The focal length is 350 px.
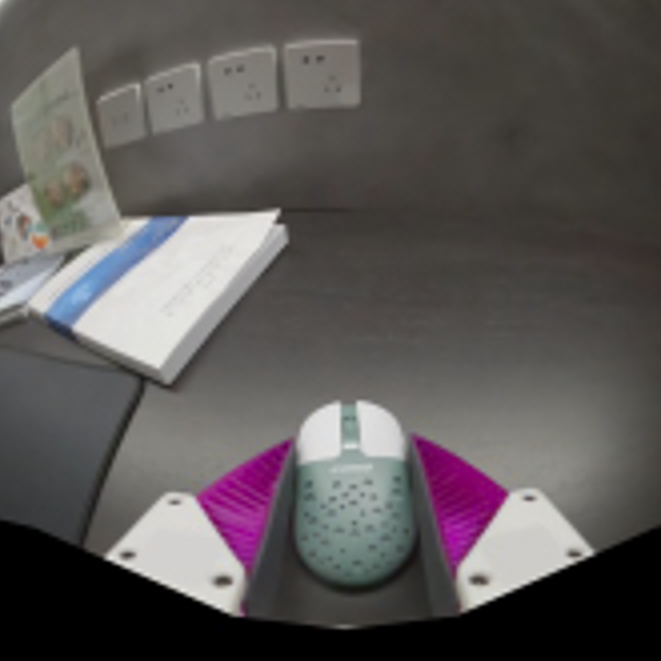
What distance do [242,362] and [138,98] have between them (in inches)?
16.36

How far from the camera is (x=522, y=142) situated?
0.348m

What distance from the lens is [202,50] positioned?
31.5cm

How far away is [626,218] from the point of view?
14.66 inches

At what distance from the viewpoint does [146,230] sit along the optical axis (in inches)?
16.33

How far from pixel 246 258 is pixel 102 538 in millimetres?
273

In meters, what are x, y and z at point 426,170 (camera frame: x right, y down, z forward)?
(0.121, -0.202, 0.399)

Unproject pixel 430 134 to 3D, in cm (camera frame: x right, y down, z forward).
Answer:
(12.1, -23.9, 36.7)

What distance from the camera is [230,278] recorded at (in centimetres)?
30.5

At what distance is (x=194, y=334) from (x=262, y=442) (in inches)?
4.33

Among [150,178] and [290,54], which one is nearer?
[290,54]

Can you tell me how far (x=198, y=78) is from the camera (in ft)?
1.114

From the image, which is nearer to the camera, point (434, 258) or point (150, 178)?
point (434, 258)

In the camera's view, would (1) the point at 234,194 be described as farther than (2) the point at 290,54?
Yes

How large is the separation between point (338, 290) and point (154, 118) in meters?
0.367

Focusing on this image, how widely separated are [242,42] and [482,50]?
0.293m

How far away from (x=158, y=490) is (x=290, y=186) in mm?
392

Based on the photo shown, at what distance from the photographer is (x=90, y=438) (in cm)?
20.7

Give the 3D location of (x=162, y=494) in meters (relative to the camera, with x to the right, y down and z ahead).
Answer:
(-0.106, 0.104, 0.183)

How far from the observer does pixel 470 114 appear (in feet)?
1.117

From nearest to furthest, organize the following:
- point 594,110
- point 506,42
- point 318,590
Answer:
point 318,590 → point 506,42 → point 594,110

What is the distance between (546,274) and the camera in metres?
0.326

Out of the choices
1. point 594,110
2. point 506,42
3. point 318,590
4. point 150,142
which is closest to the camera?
point 318,590
